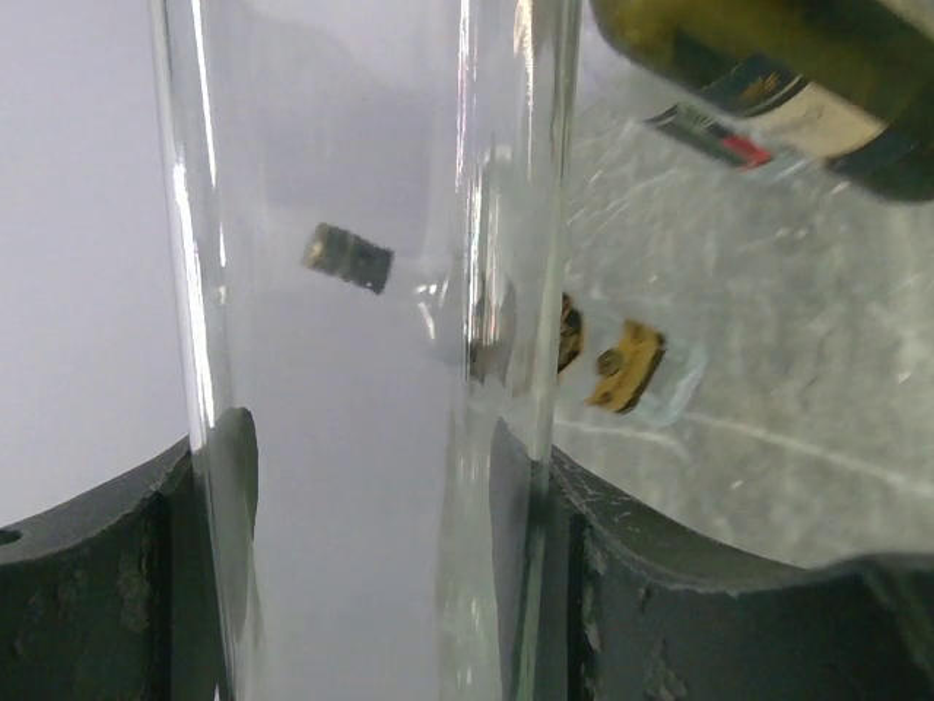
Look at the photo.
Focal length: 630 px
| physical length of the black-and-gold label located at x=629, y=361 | 61 millimetres |
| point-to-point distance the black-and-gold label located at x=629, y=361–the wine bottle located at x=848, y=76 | 195 millimetres |
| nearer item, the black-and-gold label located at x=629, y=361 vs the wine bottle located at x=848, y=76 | the wine bottle |
